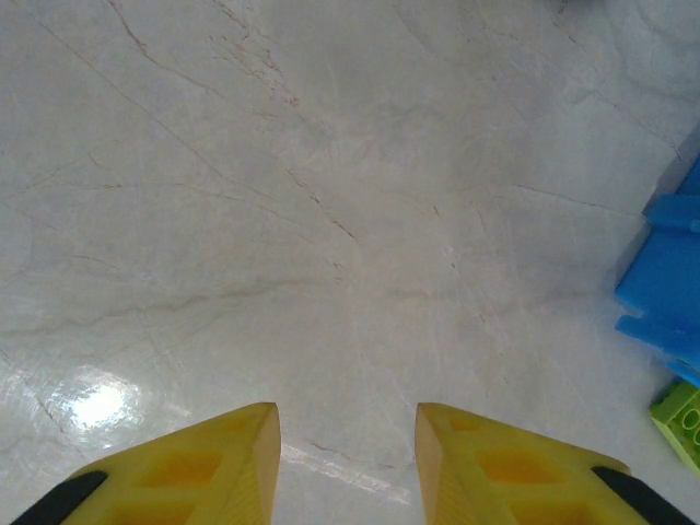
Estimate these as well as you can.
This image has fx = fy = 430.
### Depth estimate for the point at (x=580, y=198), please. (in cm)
roughly 21.1 centimetres

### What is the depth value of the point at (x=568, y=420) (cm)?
roughly 23.7 centimetres

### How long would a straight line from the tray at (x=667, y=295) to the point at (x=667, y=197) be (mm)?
roughly 52 millimetres

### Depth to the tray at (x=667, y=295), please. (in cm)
roughly 20.0 centimetres

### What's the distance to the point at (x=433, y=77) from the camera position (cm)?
roughly 18.2 centimetres

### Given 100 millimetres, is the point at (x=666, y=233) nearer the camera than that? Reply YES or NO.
NO

